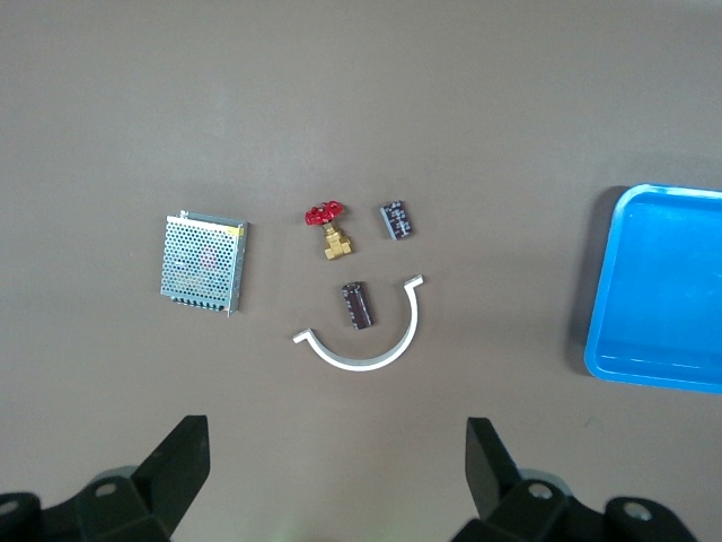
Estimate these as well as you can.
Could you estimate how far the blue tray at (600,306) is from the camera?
0.572 m or so.

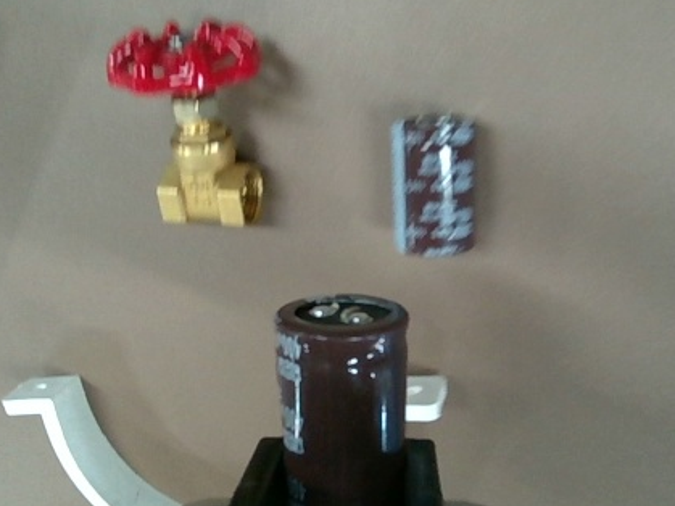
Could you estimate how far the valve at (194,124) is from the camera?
0.230 m or so.

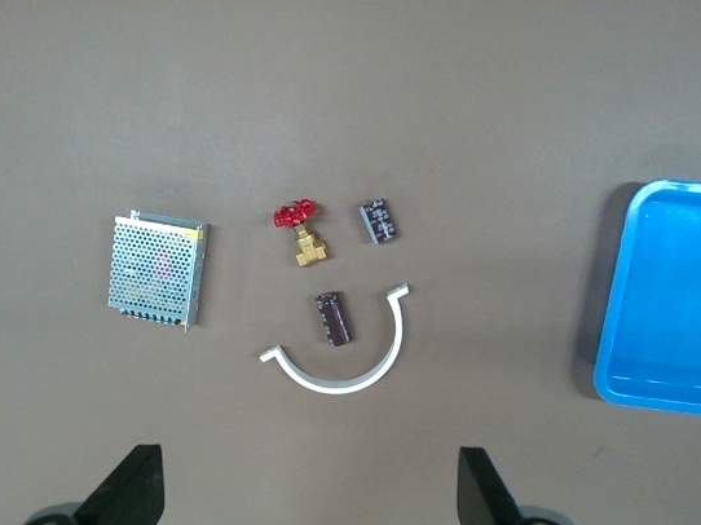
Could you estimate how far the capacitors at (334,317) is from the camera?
0.598 m or so.

